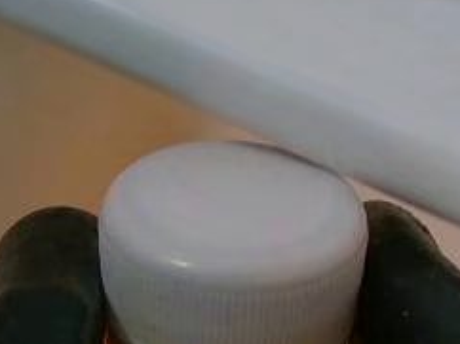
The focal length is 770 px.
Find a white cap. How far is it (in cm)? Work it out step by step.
Position in the image: (232, 244)
Opposite edges: (103, 280), (360, 280)
Span in the image = 360 − 103 = 257 px
True span ≈ 2.5 cm
Depth = focal length × true span / span in the image = 770 × 2.5 / 257 = 7.5 cm
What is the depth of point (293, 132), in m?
0.081
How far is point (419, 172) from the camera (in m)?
0.078
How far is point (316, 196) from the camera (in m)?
0.078
